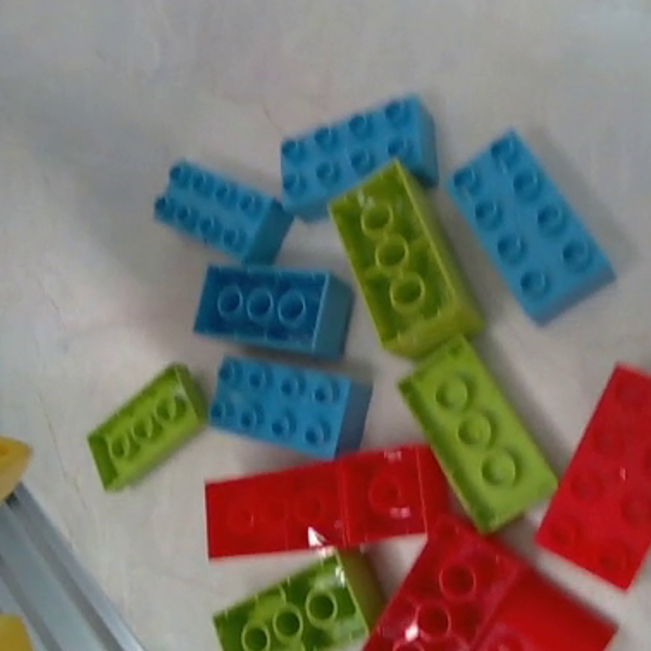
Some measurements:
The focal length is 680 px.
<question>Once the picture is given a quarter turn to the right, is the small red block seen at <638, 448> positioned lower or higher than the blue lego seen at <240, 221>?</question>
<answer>Lower.</answer>
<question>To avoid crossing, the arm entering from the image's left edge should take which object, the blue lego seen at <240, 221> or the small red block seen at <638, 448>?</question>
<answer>The blue lego.</answer>
